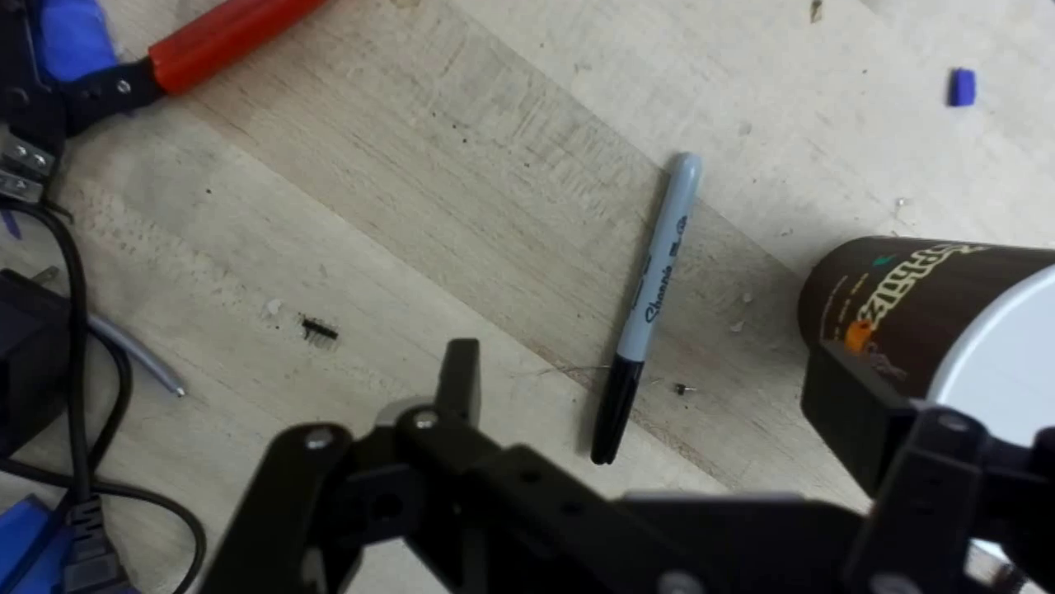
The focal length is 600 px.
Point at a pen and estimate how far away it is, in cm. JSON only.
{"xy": [658, 271], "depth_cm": 24.2}
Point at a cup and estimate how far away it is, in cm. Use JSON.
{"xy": [889, 302], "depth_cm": 19.1}
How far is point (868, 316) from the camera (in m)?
0.200
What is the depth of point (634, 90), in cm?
23.6
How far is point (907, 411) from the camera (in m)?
0.125
